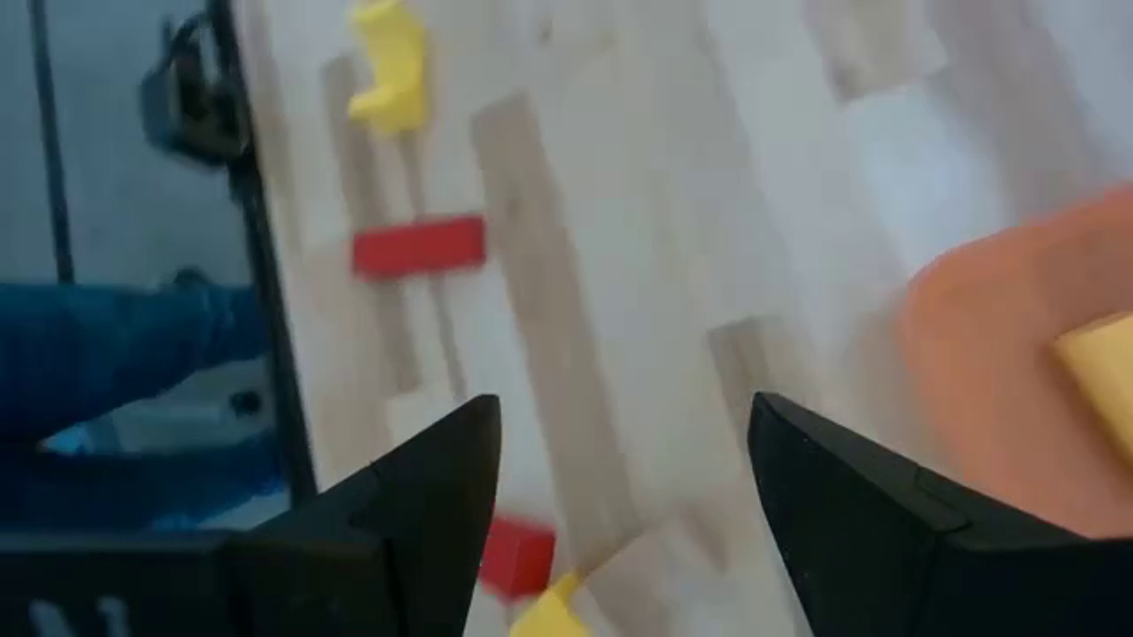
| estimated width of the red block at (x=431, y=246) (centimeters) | 2.7 |
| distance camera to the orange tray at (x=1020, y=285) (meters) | 0.231 |
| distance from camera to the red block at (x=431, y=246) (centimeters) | 30.4 |
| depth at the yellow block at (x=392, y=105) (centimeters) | 30.5 |
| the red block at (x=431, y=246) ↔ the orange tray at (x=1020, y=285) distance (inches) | 10.5 |
